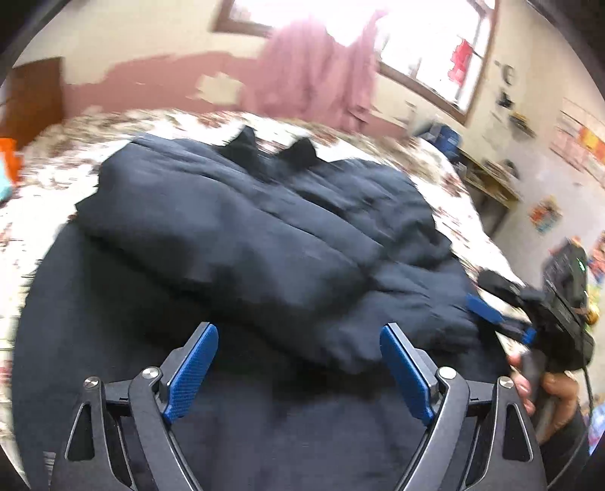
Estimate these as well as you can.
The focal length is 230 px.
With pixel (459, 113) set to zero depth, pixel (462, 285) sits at -87.5 cm.
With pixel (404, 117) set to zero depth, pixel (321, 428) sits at -101.4 cm.
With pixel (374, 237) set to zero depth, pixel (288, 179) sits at 11.9 cm.
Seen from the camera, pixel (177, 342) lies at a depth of 13.7 cm.
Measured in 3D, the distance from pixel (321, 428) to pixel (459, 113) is 193.8 cm.
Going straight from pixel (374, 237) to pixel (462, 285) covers 13.5 cm.
